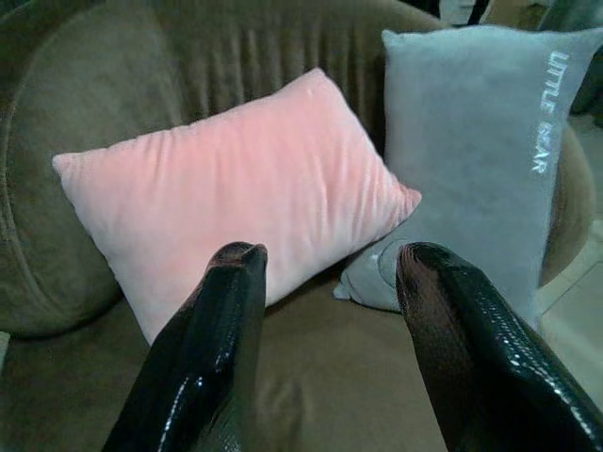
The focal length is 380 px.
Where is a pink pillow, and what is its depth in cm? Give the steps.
Pixel: (284, 171)
Endpoints: (101, 250), (379, 158)
Size in the image = √((379 - 101)² + (250 - 158)²) = 293 px
Real size ≈ 35.4 cm
Depth = focal length × real size / size in the image = 380 × 35.4 / 293 = 45.9 cm
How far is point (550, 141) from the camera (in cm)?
45.3
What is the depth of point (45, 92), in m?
0.407
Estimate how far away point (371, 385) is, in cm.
45.0
